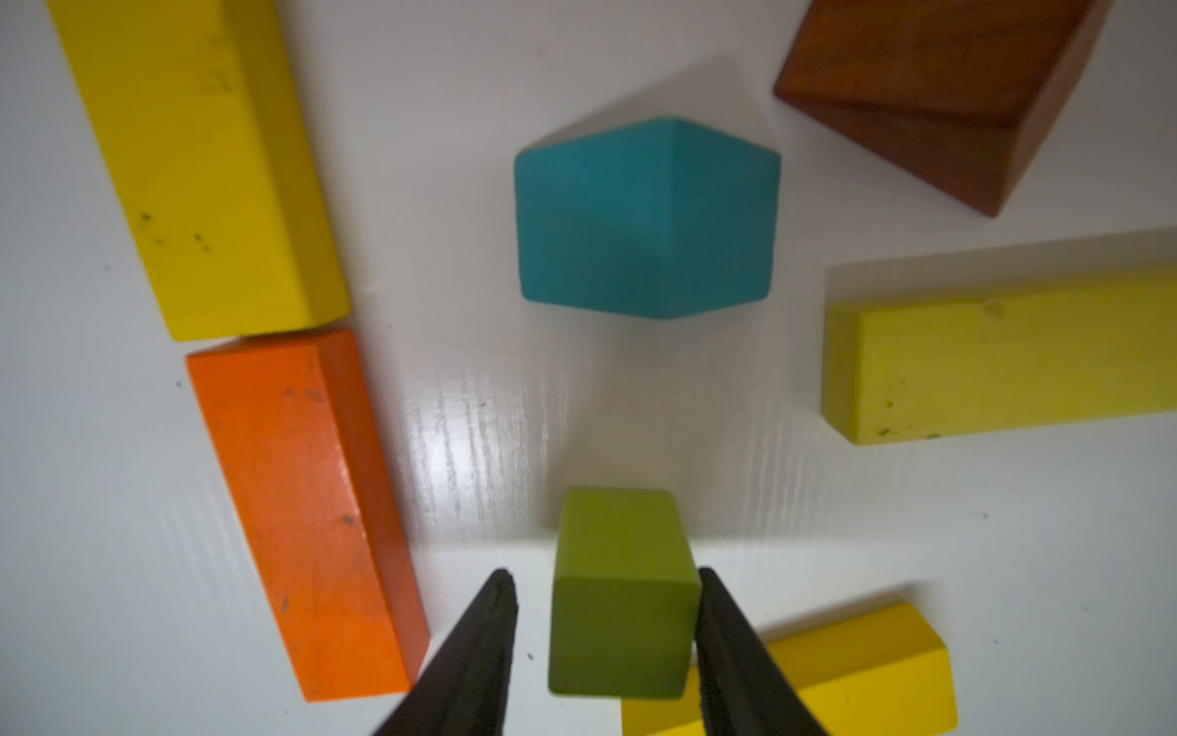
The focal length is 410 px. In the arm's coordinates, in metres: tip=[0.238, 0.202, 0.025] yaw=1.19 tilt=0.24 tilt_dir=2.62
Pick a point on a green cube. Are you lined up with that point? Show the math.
Green cube: pixel (627, 586)
Where the gripper would land: (600, 595)
Offset right in the picture ≈ 0.005 m
Offset up in the picture ≈ 0.011 m
Picture right, in the arm's axes = (cos(yaw), sin(yaw)) = (cos(1.19), sin(1.19)) = (0.372, 0.928)
Picture up, in the arm's axes = (-sin(yaw), cos(yaw)) = (-0.928, 0.372)
Move = offset right × picture right + offset up × picture up = 0.005 × (0.372, 0.928) + 0.011 × (-0.928, 0.372) = (-0.008, 0.009) m
New position = tip + move = (0.238, 0.202) + (-0.008, 0.009) = (0.230, 0.211) m
Distance to move = √((-0.008)² + 0.009²) = 0.012 m
Lined up (within 0.02 m)? 0.012 < 0.02, so yes
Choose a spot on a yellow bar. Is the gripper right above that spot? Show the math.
Yellow bar: pixel (181, 72)
Where the gripper would land: (600, 595)
Offset right in the picture ≈ -0.079 m
Offset up in the picture ≈ 0.101 m
Picture right, in the arm's axes = (cos(yaw), sin(yaw)) = (cos(1.19), sin(1.19)) = (0.372, 0.928)
Picture up, in the arm's axes = (-sin(yaw), cos(yaw)) = (-0.928, 0.372)
Move = offset right × picture right + offset up × picture up = -0.079 × (0.372, 0.928) + 0.101 × (-0.928, 0.372) = (-0.123, -0.036) m
New position = tip + move = (0.238, 0.202) + (-0.123, -0.036) = (0.115, 0.166) m
Distance to move = √((-0.123)² + (-0.036)²) = 0.128 m
Lined up (within 0.02 m)? 0.128 ≥ 0.02, so no
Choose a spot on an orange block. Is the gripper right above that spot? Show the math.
Orange block: pixel (279, 389)
Where the gripper would land: (600, 595)
Offset right in the picture ≈ -0.070 m
Offset up in the picture ≈ 0.044 m
Picture right, in the arm's axes = (cos(yaw), sin(yaw)) = (cos(1.19), sin(1.19)) = (0.372, 0.928)
Picture up, in the arm's axes = (-sin(yaw), cos(yaw)) = (-0.928, 0.372)
Move = offset right × picture right + offset up × picture up = -0.070 × (0.372, 0.928) + 0.044 × (-0.928, 0.372) = (-0.067, -0.049) m
New position = tip + move = (0.238, 0.202) + (-0.067, -0.049) = (0.171, 0.153) m
Distance to move = √((-0.067)² + (-0.049)²) = 0.083 m
Lined up (within 0.02 m)? 0.083 ≥ 0.02, so no
